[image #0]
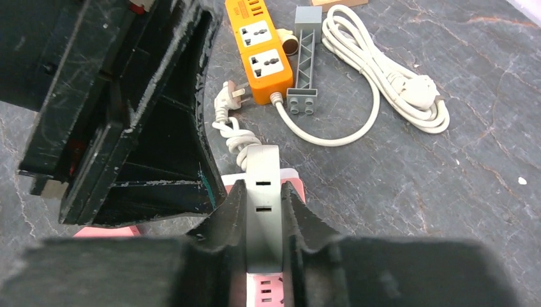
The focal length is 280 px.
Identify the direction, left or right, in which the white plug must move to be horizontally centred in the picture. left
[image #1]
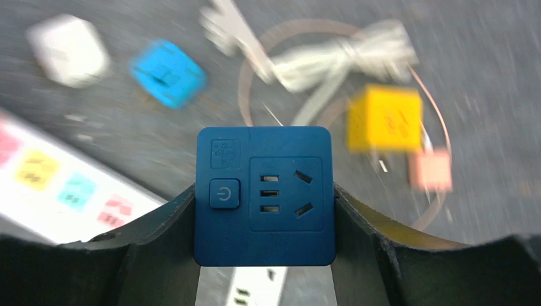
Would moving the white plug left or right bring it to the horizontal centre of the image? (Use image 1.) right
